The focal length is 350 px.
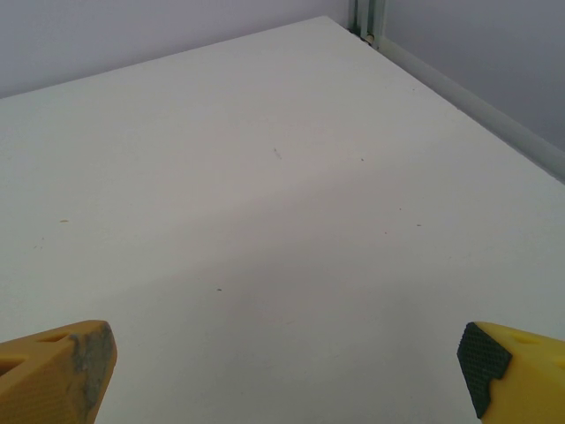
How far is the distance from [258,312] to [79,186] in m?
0.182

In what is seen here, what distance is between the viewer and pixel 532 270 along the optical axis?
181 mm

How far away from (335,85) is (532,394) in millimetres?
304

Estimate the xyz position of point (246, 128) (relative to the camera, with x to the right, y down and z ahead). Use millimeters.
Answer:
(-32, -71, 294)

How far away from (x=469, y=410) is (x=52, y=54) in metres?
0.479

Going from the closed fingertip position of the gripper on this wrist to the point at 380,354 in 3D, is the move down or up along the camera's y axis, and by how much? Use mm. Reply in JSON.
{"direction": "down", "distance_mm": 31}

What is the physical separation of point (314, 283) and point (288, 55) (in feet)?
0.942

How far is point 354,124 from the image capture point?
0.284 metres

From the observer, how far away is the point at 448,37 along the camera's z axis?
1.135 feet

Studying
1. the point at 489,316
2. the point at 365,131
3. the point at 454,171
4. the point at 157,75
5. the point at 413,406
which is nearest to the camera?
the point at 413,406

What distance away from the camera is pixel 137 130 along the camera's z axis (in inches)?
12.20

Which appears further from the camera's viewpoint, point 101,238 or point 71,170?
point 71,170

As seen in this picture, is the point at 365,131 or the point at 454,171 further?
the point at 365,131

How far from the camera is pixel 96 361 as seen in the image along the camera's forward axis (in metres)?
0.088

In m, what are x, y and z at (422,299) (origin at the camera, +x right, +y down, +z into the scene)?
(0.071, 0.045, 0.176)

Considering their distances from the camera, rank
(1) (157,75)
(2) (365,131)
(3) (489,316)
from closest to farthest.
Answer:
(3) (489,316) → (2) (365,131) → (1) (157,75)

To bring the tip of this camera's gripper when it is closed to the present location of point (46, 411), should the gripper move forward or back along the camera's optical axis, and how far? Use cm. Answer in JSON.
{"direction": "back", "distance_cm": 2.3}

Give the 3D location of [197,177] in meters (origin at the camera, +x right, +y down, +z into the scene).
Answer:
(-0.065, -0.025, 0.257)

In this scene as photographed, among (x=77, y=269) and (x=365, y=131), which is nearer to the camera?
(x=77, y=269)

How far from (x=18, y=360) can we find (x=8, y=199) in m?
0.251

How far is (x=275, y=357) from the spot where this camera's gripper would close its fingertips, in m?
0.078

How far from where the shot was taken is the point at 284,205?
0.754ft

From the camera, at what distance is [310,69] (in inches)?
14.00

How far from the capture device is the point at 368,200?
226 millimetres

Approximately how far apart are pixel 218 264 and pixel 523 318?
160 mm

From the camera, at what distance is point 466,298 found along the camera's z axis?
174 mm

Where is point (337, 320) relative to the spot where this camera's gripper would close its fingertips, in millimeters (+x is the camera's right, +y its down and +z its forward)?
(26, 19, 80)
